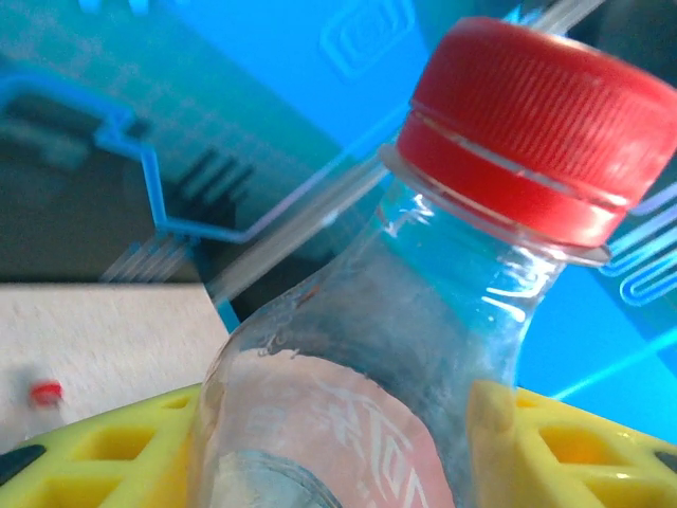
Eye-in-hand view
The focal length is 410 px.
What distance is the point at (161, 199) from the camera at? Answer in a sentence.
That's 0.553 meters.
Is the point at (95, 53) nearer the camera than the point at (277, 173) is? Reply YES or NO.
YES
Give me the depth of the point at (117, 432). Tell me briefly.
Looks like 0.071 meters.
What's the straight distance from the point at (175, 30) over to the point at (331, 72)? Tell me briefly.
Just about 0.215 meters.
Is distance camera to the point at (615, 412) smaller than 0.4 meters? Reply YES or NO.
NO
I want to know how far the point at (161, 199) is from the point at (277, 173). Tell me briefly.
0.186 meters
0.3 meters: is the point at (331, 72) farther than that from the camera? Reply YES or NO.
YES
